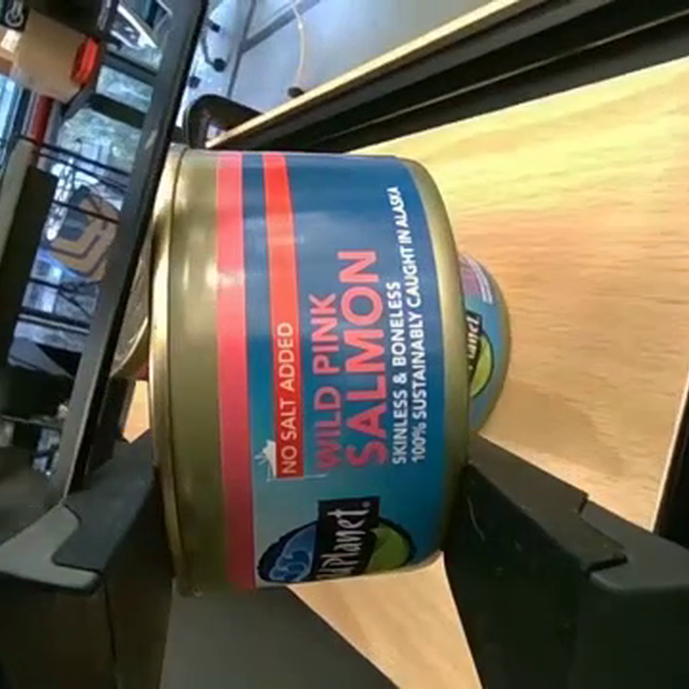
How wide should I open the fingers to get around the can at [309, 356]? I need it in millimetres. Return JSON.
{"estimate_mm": 43}

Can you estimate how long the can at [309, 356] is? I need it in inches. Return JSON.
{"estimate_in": 2.6}

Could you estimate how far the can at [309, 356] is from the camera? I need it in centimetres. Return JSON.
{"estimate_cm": 8.2}

